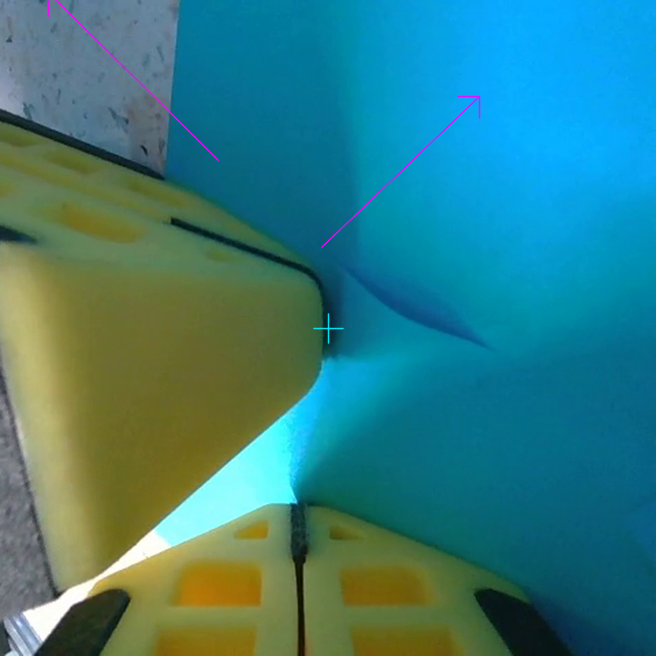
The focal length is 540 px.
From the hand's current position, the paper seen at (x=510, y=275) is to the right.
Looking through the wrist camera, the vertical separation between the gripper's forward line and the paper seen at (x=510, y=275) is 0.053 m up.
